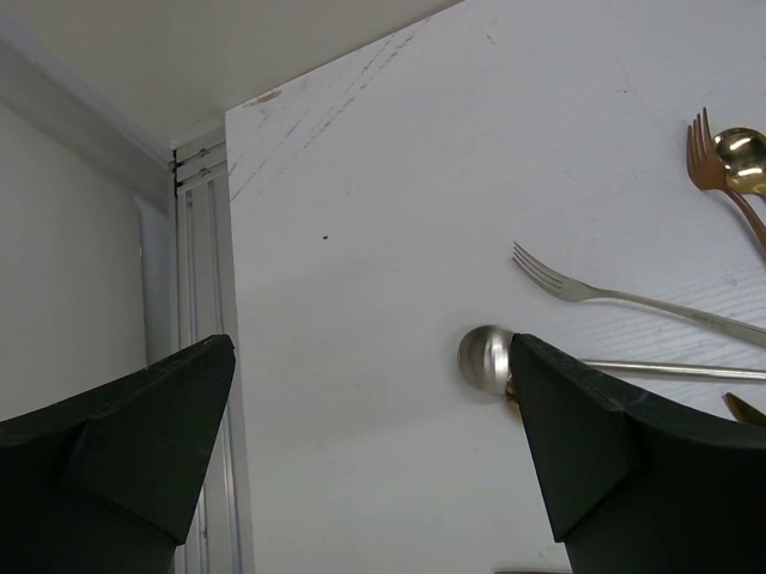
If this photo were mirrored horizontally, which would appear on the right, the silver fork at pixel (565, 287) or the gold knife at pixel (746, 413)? The silver fork.
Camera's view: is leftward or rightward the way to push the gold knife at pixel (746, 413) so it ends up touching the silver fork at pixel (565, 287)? Leftward.
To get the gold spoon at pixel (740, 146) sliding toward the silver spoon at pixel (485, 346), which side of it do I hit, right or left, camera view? Right.
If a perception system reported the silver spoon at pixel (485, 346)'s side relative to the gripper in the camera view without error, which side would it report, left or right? Right.
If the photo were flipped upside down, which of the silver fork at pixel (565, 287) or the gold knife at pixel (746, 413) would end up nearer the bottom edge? The silver fork.
